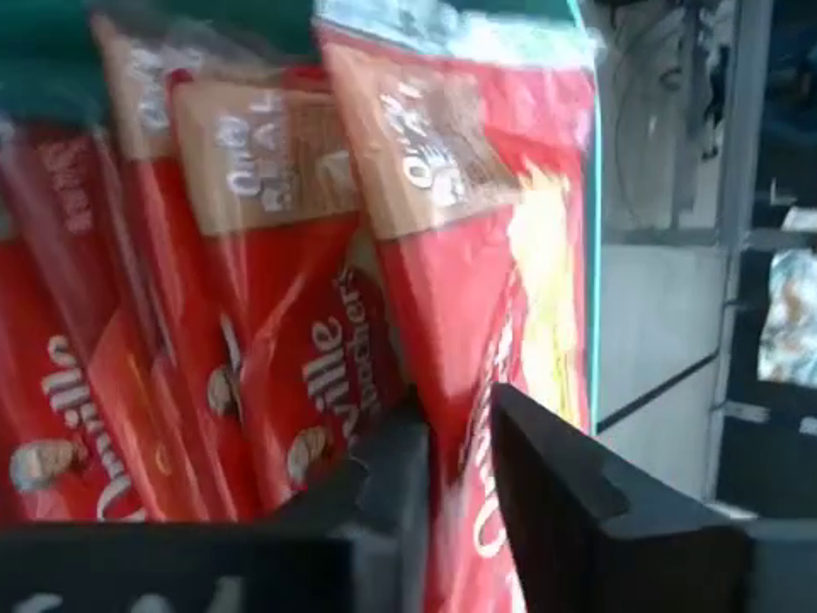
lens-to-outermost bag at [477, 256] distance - 96 mm.
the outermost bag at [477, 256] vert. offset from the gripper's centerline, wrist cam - 31 mm up.
